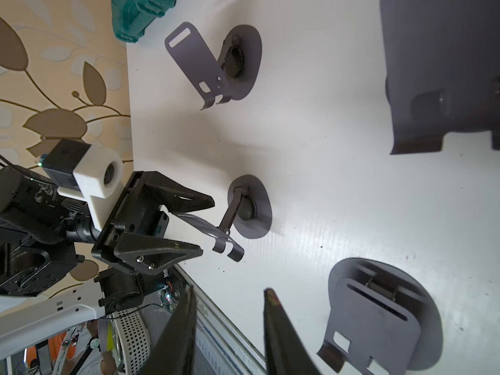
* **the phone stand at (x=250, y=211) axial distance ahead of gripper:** 6.7 inches.
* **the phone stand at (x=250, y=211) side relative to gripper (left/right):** Right.
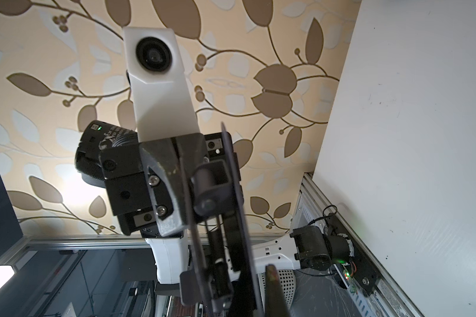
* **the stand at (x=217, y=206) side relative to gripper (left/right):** Left.
